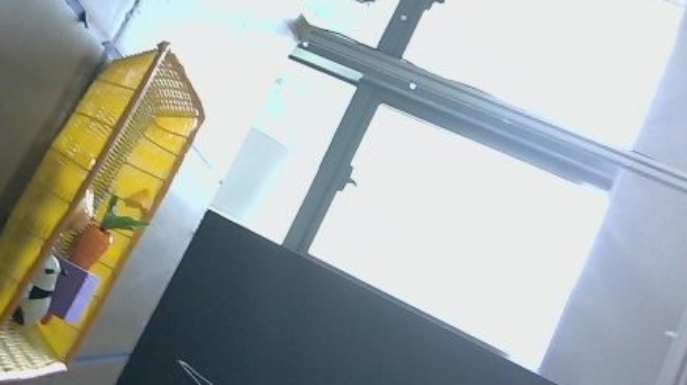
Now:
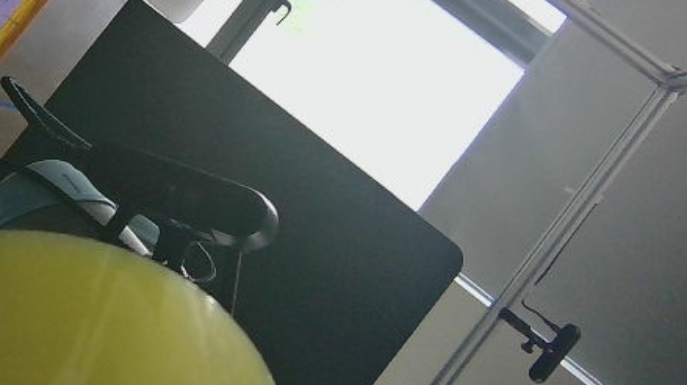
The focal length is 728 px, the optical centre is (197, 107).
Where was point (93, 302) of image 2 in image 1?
out of view
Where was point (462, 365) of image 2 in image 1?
out of view
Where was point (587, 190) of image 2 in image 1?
out of view
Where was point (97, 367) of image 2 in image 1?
out of view
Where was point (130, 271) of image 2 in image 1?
out of view
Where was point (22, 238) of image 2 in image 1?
out of view
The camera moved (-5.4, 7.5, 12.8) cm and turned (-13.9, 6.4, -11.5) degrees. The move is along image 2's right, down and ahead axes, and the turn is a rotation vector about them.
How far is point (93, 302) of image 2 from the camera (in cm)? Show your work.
Match in image 1: out of view, so can't triangulate
Depth by eye ≈ 12.9 cm
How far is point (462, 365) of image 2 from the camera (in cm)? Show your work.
Match in image 1: out of view, so can't triangulate
Depth by eye ≈ 143.5 cm
